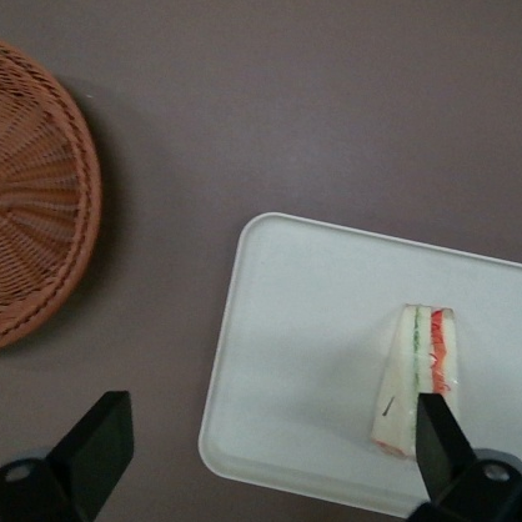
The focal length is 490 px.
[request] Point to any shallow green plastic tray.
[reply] The camera can't see the shallow green plastic tray from here.
[request] At which pixel can you see any tray, and how far away, in cm?
[reply] [300, 351], 47.9 cm
